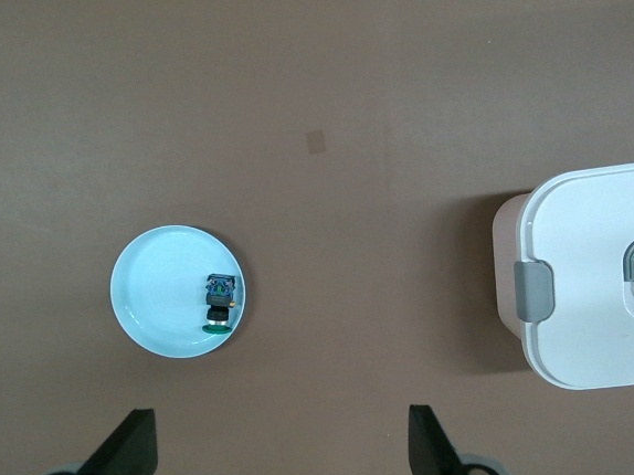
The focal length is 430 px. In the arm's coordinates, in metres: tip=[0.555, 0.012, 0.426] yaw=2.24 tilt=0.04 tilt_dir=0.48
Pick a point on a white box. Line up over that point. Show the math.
White box: pixel (591, 275)
Spot straight below the gripper: (306, 257)
Offset right in the picture ≈ 0.299 m
Offset up in the picture ≈ -0.003 m
Picture right, in the arm's axes = (cos(yaw), sin(yaw)) = (cos(2.24), sin(2.24)) = (-0.620, 0.784)
Picture up, in the arm's axes = (-sin(yaw), cos(yaw)) = (-0.784, -0.620)
Move = offset right * picture right + offset up * picture up = 0.299 * (-0.620, 0.784) + (-0.003) * (-0.784, -0.620) = (-0.183, 0.236) m
New position = tip + move = (0.555, 0.012) + (-0.183, 0.236) = (0.372, 0.248) m
Distance to move = sqrt((-0.183)^2 + 0.236^2) = 0.299 m
Lined up before the move (within 0.02 m)? 0.299 >= 0.02, so no
